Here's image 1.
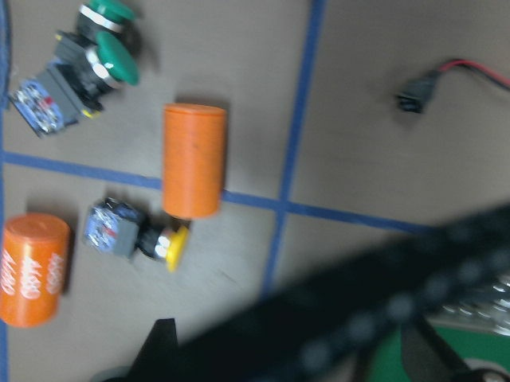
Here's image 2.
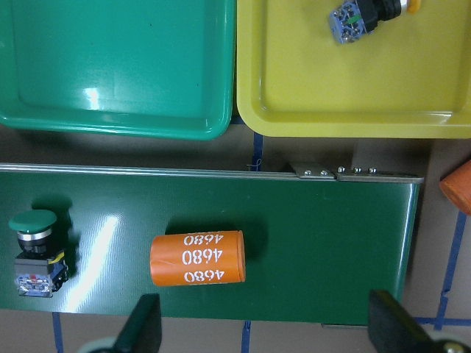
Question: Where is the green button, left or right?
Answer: Left.

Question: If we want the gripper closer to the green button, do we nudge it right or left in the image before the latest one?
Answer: Left.

